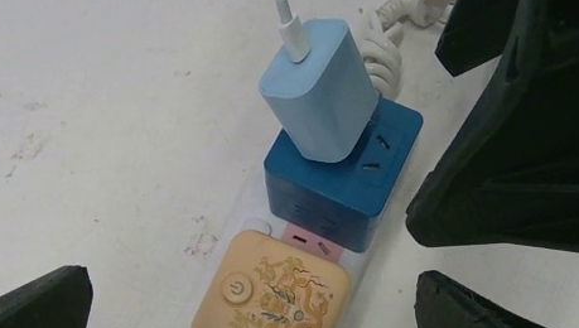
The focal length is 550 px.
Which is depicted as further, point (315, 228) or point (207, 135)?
point (207, 135)

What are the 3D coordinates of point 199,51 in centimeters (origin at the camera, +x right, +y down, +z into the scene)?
(-6.4, -7.9, 39.6)

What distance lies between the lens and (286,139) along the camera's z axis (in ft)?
0.85

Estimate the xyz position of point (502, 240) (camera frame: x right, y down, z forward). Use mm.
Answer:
(61, 22, 156)

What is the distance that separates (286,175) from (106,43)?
223mm

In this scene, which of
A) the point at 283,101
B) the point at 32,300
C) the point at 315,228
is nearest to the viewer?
the point at 32,300

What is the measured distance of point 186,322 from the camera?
283 millimetres

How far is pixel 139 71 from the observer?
1.284 ft

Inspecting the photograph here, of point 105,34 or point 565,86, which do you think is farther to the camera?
point 105,34

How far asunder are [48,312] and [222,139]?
250 millimetres

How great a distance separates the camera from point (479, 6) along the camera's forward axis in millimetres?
214

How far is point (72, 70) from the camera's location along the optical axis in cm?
39.5

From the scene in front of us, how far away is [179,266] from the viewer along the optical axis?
326mm

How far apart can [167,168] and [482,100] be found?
25.7cm

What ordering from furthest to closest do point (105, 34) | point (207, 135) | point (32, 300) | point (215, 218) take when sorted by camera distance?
1. point (105, 34)
2. point (207, 135)
3. point (215, 218)
4. point (32, 300)

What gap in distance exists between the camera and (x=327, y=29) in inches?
8.75

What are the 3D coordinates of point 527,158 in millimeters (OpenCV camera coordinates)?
(58, -1, 135)

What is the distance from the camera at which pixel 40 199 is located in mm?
350

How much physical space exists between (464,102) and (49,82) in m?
0.29

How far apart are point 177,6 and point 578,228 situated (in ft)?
1.12

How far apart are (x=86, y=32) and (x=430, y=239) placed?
33.2 centimetres

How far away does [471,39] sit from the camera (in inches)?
8.78

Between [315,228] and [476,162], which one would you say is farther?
[315,228]
